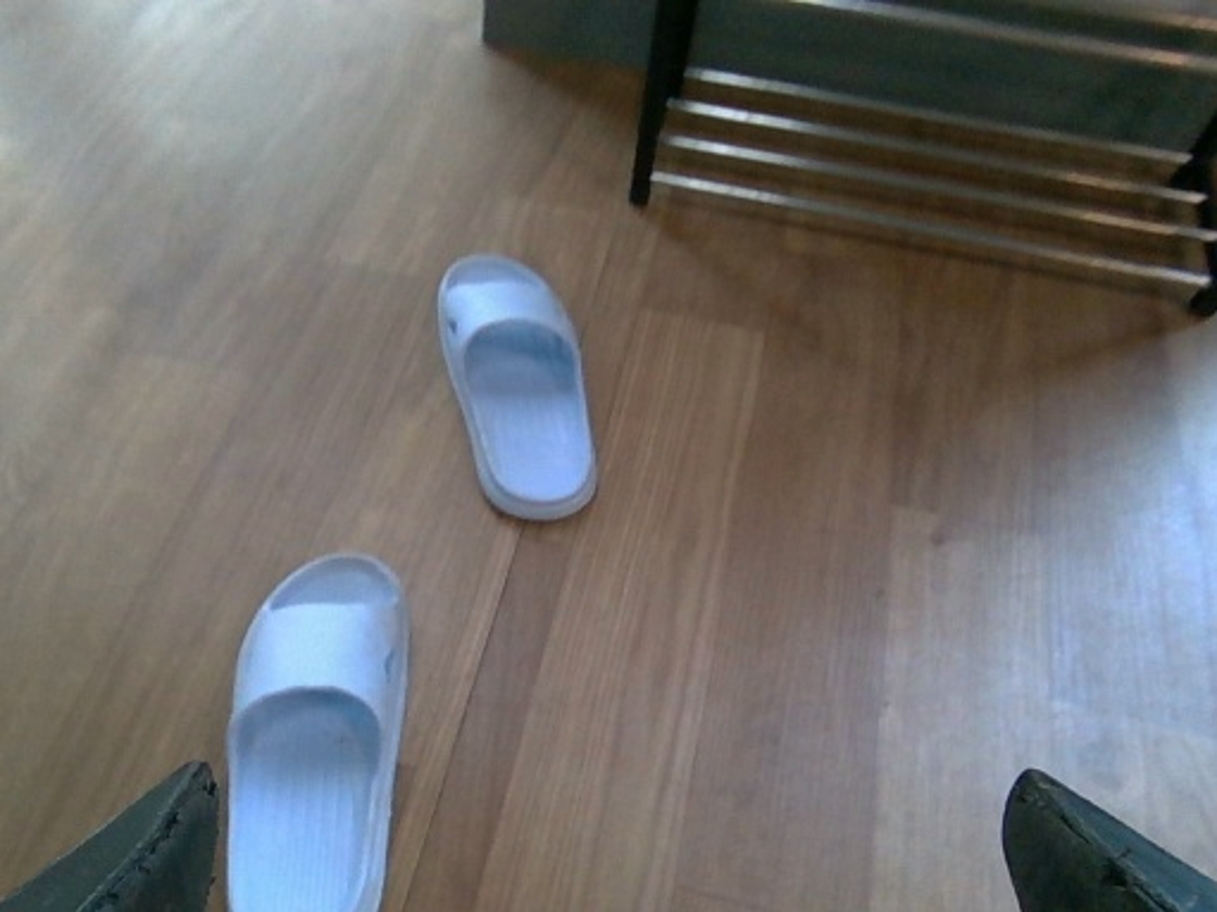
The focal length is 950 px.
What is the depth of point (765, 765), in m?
0.58
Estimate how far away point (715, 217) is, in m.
0.86
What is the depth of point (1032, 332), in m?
0.79
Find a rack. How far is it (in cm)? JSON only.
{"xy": [1070, 201], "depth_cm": 87.4}
